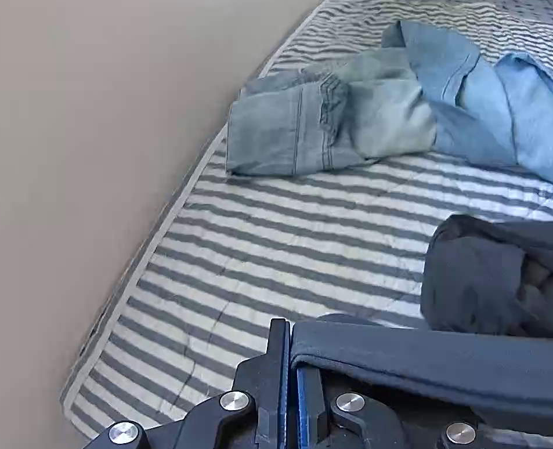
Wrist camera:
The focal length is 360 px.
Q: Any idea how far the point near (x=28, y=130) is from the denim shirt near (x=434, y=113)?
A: roughly 18.4 inches
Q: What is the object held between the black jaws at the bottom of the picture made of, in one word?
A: Fabric
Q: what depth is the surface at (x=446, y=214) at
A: roughly 14.4 inches
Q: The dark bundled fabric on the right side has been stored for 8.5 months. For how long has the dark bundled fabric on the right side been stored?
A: 8.5 months
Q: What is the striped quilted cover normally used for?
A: Covering a bed
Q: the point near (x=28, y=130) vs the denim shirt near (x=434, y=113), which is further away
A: the denim shirt
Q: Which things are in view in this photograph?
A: Blue denim clothing, dark fabric items, a striped quilted cover and a black gripper are in view.
